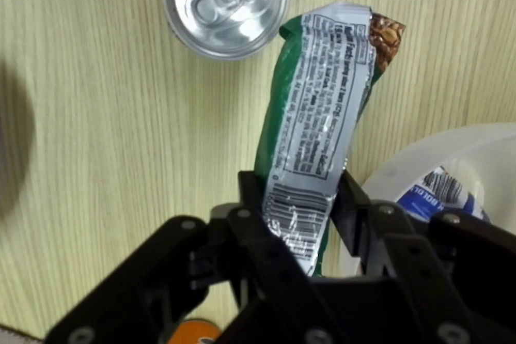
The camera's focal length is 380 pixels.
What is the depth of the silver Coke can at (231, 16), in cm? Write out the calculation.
Physical span: about 5.1 cm
Edge pixels: (167, 16), (283, 16)
Span in pixels = 283 - 167 = 116 px
Depth = focal length * physical span / span in pixels = 380 * 5.1 / 116 = 16.7 cm
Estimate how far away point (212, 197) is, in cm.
30.9
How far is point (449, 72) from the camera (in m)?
0.286
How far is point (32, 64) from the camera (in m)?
0.263
